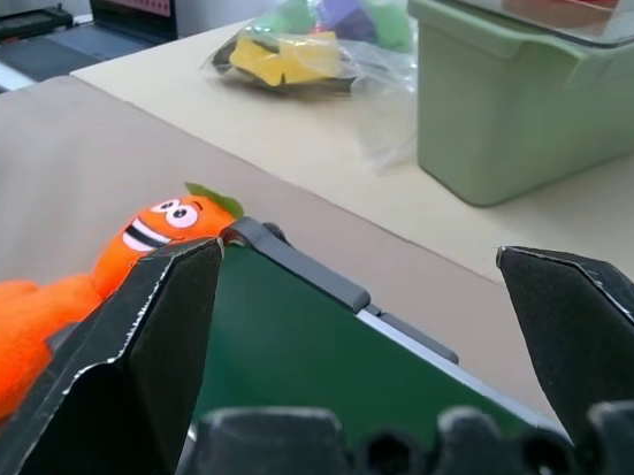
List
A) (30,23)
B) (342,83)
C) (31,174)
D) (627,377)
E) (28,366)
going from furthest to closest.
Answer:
(30,23) > (342,83) > (31,174) > (28,366) > (627,377)

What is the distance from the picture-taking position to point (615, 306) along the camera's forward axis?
2.57 inches

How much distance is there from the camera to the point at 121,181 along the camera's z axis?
0.416m

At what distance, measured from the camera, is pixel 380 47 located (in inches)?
21.30

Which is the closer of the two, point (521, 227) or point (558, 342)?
point (558, 342)

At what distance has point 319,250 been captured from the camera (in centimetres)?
34.4

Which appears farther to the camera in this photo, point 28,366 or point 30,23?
point 30,23

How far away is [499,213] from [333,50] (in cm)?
26.9

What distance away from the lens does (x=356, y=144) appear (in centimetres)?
47.2

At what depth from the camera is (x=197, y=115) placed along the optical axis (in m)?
0.525

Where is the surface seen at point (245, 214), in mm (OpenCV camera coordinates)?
(-59, -19, 377)

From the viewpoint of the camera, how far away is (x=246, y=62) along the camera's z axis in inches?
20.54

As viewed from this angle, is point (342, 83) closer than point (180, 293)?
No

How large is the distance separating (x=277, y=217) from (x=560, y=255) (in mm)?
302

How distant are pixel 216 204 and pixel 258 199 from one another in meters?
0.078

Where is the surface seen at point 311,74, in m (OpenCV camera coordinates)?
(-0.006, -0.184, 0.507)

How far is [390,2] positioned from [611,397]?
2.098 feet

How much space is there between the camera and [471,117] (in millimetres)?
329

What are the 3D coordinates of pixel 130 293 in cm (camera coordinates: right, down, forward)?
(-2.7, 0.8, 6.8)

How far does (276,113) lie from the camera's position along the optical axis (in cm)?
53.3

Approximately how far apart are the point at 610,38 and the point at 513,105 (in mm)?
67

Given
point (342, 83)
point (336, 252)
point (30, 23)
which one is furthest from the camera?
point (30, 23)

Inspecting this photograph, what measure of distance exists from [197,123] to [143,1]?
59.5 cm
